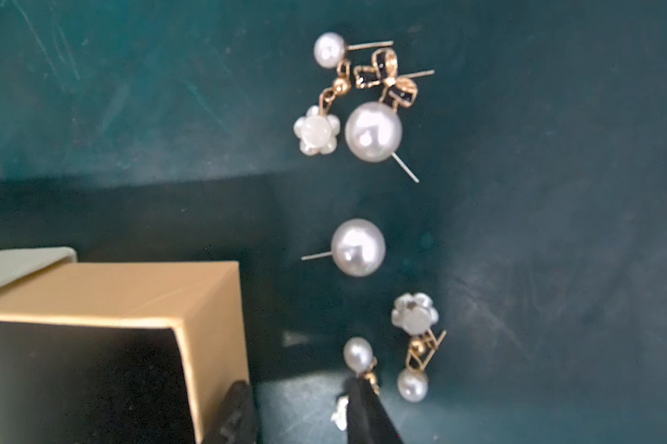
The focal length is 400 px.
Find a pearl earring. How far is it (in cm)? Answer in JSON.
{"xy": [413, 313], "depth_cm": 10.8}
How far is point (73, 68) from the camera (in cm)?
11.9
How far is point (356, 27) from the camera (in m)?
0.104
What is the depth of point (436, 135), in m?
0.104
